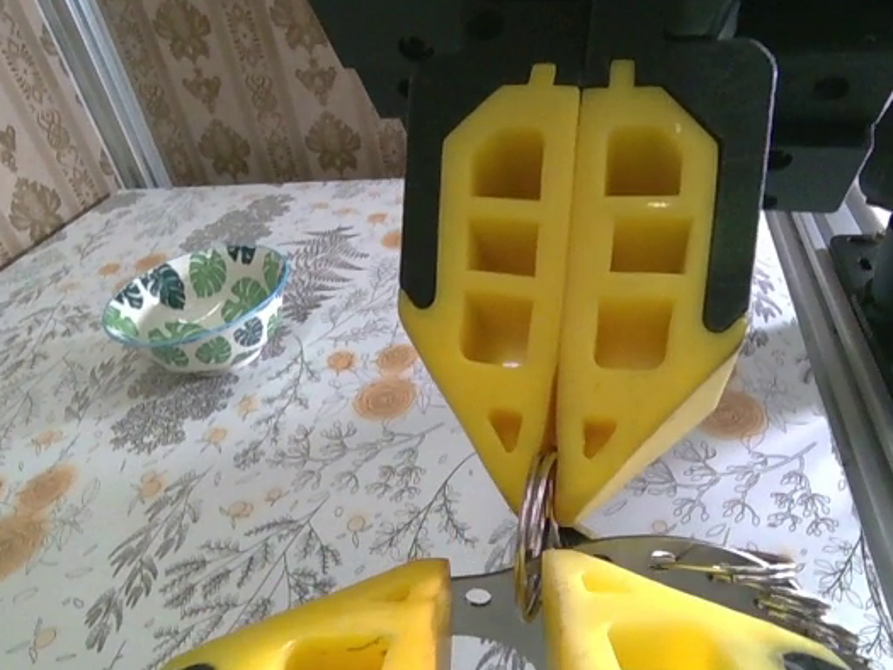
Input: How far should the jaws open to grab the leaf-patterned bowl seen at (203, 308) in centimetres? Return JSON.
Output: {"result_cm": 11.3}
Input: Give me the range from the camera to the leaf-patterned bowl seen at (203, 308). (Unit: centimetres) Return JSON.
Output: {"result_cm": 49.0}
